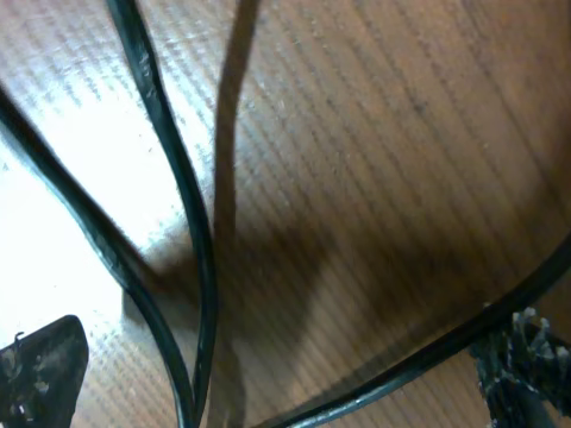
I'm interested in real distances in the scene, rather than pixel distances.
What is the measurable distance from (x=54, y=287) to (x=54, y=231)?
1.7 cm

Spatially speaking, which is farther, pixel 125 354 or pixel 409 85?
pixel 125 354

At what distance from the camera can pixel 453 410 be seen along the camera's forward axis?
0.347 ft

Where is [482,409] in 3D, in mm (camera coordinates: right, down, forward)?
(53, 53, 105)

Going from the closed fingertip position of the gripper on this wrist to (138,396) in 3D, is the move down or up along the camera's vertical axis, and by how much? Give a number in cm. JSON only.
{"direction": "down", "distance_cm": 2.0}

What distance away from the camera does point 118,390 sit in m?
0.114

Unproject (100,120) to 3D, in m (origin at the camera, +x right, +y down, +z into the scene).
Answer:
(-0.045, -0.023, 0.092)

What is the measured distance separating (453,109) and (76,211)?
95 mm

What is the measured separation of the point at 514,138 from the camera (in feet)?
0.280

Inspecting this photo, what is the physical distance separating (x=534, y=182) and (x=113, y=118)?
98 millimetres

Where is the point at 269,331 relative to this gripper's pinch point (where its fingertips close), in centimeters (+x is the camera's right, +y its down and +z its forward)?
(0.0, -0.3, 0.9)

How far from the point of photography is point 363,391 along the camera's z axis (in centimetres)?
10.5

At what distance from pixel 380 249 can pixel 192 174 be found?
0.162 ft

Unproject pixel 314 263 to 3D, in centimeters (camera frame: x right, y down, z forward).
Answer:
(0.7, 1.2, 9.7)

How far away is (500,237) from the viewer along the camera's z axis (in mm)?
92

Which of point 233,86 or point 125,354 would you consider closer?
point 233,86

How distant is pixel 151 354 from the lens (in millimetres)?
109

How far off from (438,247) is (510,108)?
3.4 cm

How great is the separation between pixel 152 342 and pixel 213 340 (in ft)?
0.060

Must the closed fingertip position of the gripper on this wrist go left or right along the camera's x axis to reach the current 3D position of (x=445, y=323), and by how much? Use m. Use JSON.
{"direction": "right", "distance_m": 0.044}

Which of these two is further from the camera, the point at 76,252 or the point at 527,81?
the point at 76,252

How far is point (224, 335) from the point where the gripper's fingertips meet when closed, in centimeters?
1.7

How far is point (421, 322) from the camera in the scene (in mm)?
99

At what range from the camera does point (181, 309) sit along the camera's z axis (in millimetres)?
104

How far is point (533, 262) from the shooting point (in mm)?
93
